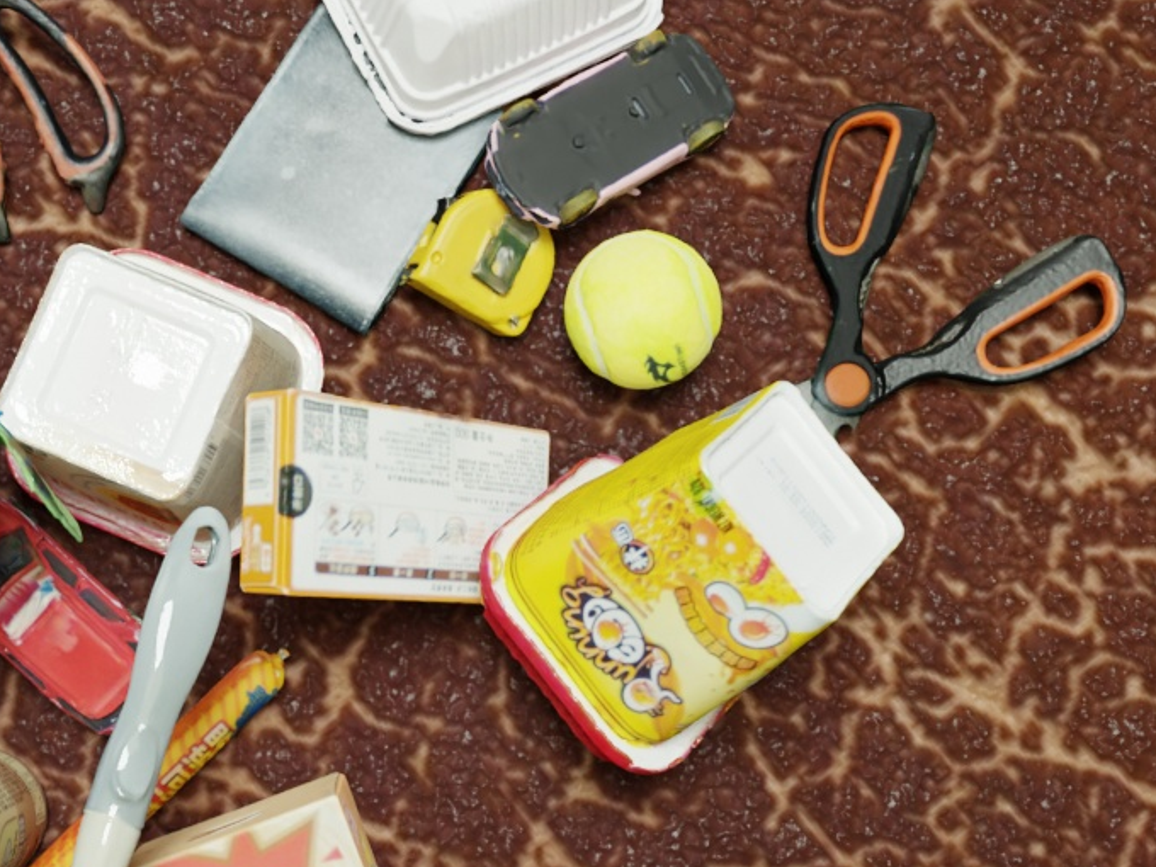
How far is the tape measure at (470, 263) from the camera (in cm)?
66.2
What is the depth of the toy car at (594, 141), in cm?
66.3
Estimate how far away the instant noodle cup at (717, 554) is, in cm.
60.1
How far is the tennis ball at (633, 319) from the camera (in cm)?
65.1
